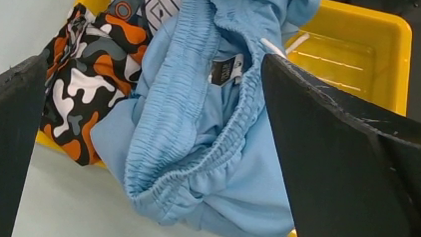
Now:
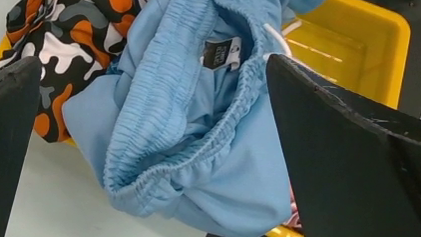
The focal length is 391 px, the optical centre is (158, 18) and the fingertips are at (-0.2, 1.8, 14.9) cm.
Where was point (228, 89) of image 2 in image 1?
[235, 101]
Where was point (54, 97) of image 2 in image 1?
[83, 124]
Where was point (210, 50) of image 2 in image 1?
[217, 68]
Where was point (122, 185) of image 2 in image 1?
[141, 192]
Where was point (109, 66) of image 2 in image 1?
[130, 93]
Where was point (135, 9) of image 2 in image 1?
[148, 40]
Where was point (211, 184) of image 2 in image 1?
[228, 190]
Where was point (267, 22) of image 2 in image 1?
[265, 37]
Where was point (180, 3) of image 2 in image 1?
[184, 29]
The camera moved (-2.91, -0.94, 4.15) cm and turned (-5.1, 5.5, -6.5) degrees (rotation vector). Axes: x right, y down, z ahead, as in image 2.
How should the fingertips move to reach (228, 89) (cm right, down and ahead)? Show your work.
In image 1: (235, 101)
Lens distortion: small
Corrected for the turn = (235, 101) rotated by (5.1, -5.5, 6.5) degrees = (188, 70)
Parallax in x = 188 - 228 = -40 px
Pixels from centre = 188 - 158 = 30 px
Depth = (focal length · move right - pixels from centre · move ahead) / parallax = (391 · (-2.91) - 30 · 4.15) / (-40) = (-1137.81 - 124.5) / (-40) = -1262.31 / (-40) = 31.6 cm
Right of the camera = (x - centre x) · depth / focal length = (228 - 158) · 31.6 / 391 = 5.7 cm
Down from the camera = (y - centre y) · depth / focal length = (89 - 18) · 31.6 / 391 = 5.7 cm
From the fingertips = (right, down, depth) - fingertips = (5.7, 5.7, 31.6) - (-0.2, 1.8, 14.9) = (5.9, 3.9, 16.7) cm
Would closing now pinch that exact spot? no
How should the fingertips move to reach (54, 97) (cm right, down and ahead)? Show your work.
In image 1: (83, 124)
Lens distortion: small
Corrected for the turn = (83, 124) rotated by (5.1, -5.5, 6.5) degrees = (35, 78)
Parallax in x = 35 - 54 = -19 px
Pixels from centre = 35 - 158 = -123 px
Depth = (focal length · move right - pixels from centre · move ahead) / parallax = (391 · (-2.91) - (-123) · 4.15) / (-19) = (-1137.81 - (-510.45)) / (-19) = -627.36 / (-19) = 33.0 cm
Right of the camera = (x - centre x) · depth / focal length = (54 - 158) · 33.0 / 391 = -8.8 cm
Down from the camera = (y - centre y) · depth / focal length = (97 - 18) · 33.0 / 391 = 6.7 cm
From the fingertips = (right, down, depth) - fingertips = (-8.8, 6.7, 33.0) - (-0.2, 1.8, 14.9) = (-8.6, 4.9, 18.1) cm
Would closing now pinch that exact spot? no
